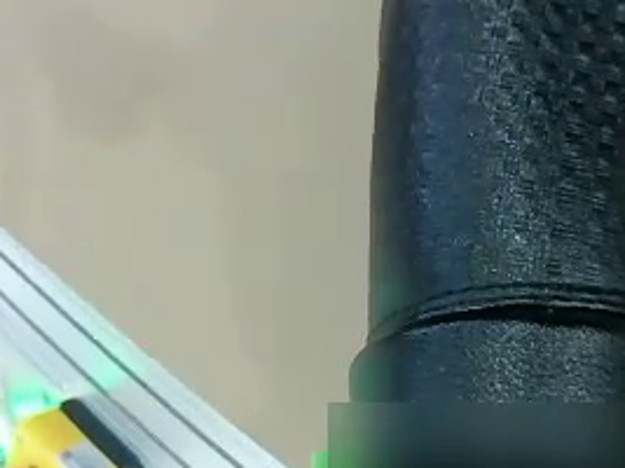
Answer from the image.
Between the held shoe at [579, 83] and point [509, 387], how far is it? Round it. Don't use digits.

two inches

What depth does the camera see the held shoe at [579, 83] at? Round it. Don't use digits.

five inches

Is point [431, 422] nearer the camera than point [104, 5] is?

yes

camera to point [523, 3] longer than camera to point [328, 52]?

no

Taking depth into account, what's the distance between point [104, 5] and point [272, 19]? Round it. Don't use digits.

four inches

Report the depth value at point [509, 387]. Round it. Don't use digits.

four inches

